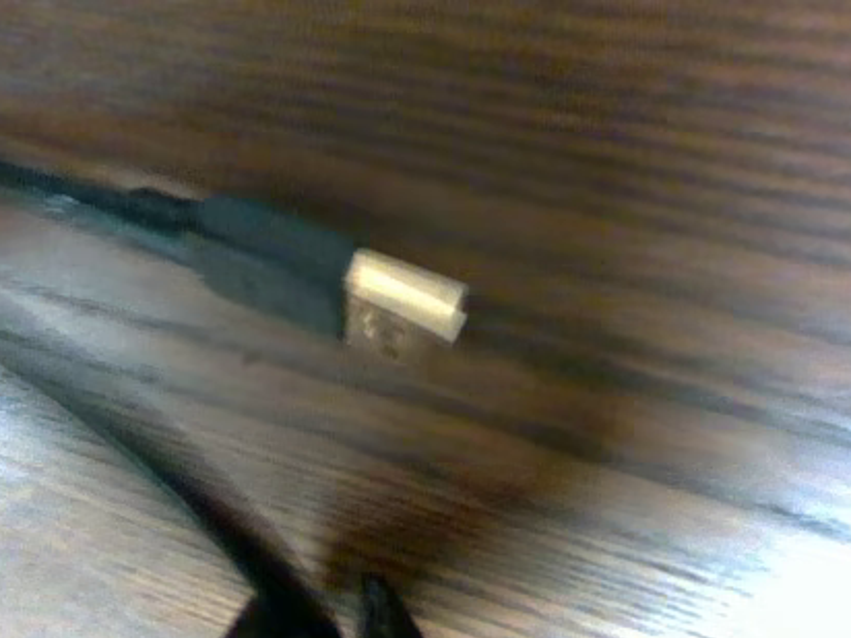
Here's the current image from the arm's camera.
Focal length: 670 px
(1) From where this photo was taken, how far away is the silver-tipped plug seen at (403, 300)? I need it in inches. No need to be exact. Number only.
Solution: 3
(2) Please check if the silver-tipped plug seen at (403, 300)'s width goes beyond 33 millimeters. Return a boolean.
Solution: False
